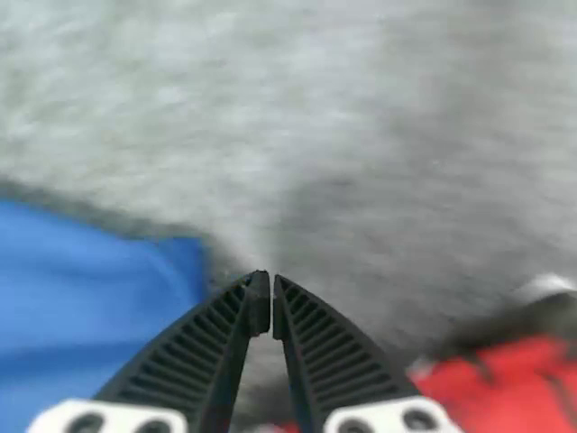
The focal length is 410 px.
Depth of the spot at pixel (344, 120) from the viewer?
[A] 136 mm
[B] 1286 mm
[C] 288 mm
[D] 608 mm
A
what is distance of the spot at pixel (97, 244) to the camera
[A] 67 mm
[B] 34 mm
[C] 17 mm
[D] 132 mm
D
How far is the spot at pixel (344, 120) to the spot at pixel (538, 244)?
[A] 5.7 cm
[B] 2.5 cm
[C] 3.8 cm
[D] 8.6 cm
D
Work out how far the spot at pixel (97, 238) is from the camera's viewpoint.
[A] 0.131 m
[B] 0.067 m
A
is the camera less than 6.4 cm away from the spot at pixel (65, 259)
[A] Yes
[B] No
B
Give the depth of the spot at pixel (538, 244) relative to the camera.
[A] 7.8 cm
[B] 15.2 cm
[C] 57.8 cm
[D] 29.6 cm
B
